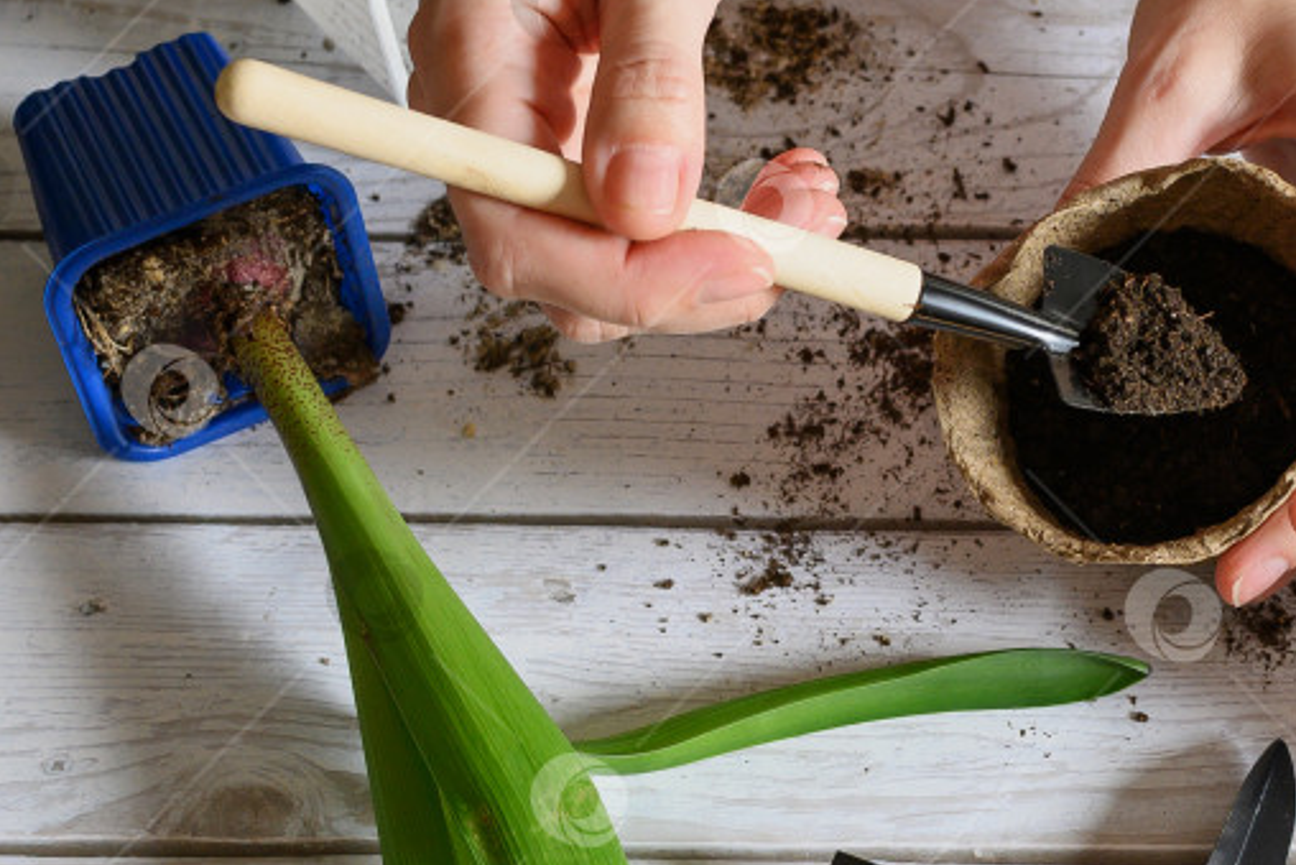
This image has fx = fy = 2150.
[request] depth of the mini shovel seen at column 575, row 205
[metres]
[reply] approx. 0.381 metres
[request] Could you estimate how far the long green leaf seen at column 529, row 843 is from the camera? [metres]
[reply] approx. 0.410 metres
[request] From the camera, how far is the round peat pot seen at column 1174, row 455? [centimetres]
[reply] approx. 42.7 centimetres
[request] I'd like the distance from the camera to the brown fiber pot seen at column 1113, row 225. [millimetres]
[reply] approx. 424 millimetres
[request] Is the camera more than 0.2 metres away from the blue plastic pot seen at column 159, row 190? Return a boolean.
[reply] true
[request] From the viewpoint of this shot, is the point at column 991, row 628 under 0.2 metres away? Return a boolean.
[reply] false
